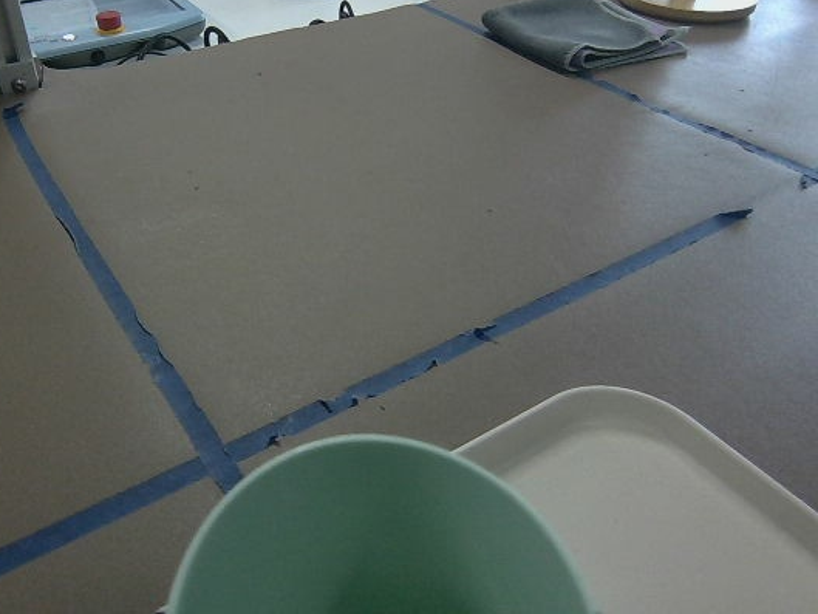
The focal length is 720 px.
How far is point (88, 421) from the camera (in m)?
0.281
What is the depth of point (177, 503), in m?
0.251
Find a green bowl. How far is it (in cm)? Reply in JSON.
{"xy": [351, 525], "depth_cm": 19.0}
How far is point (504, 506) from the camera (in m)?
0.171
